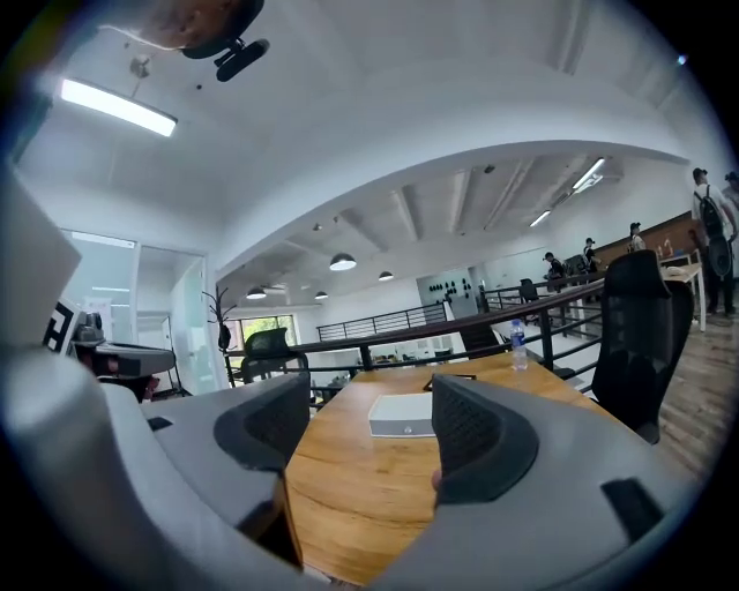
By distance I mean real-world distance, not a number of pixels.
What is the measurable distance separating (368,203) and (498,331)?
5.277 metres

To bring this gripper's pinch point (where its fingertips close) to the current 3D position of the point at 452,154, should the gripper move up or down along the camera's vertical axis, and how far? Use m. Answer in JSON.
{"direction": "up", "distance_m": 1.097}

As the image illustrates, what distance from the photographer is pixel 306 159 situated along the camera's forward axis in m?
1.595

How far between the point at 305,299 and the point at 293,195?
5.414m

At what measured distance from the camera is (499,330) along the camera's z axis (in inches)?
177.90

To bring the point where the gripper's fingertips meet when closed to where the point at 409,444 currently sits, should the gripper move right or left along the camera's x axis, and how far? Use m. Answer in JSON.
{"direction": "right", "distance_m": 0.121}

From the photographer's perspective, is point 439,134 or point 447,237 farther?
point 447,237

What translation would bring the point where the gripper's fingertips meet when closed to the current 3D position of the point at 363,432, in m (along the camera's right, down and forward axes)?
(-0.019, 0.433, 0.399)

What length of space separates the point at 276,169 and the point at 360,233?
133.63 inches

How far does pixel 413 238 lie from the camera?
6130 mm

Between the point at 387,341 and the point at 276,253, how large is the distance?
16.157 feet

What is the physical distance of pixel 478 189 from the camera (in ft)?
11.742

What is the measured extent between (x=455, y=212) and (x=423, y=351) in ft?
15.210

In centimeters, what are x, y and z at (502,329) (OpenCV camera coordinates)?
(381.7, 109.5, 426.9)

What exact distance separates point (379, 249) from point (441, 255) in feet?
7.563

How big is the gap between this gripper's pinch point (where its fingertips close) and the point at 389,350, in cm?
642.7

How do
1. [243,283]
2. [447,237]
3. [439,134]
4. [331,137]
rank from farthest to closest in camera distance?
[447,237] → [243,283] → [331,137] → [439,134]

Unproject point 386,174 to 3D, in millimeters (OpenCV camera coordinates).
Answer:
(124, -927, 1227)

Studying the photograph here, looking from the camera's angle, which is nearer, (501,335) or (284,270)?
(501,335)

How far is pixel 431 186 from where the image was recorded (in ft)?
11.972

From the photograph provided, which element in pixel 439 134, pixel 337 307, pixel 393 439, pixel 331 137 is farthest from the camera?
pixel 337 307

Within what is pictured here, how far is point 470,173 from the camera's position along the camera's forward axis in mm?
2863

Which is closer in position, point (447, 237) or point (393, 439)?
point (393, 439)

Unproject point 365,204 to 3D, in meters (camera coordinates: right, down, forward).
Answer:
(-0.127, -2.166, 4.077)

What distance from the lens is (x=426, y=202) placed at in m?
4.313

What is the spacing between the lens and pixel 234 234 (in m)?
1.957

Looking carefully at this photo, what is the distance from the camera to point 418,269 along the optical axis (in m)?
6.263
